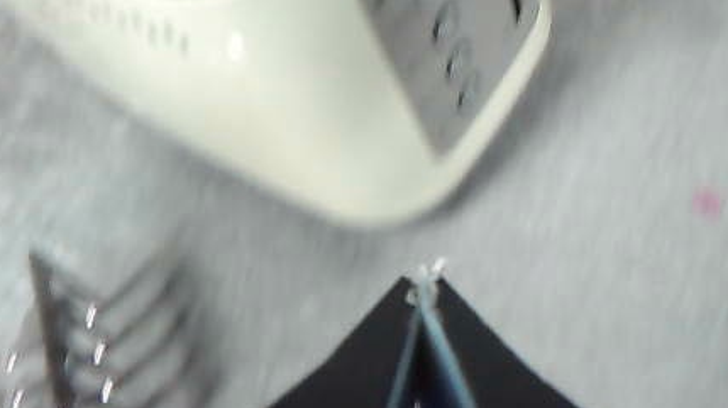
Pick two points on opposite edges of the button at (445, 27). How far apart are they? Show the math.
True size: about 1.5 cm
Endpoints: (443, 43), (449, 2)
Size in the image = sqrt((449 - 443)^2 + (43 - 2)^2) = 41 px
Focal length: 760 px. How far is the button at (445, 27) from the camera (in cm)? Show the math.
Depth = focal length * true size / size in the image = 760 * 1.5 / 41 = 27.8 cm
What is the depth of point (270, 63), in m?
0.227
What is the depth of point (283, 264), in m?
0.355
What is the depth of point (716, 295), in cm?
30.3
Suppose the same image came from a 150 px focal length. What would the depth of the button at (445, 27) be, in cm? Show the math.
Depth = focal length * true size / size in the image = 150 * 1.5 / 41 = 5.5 cm
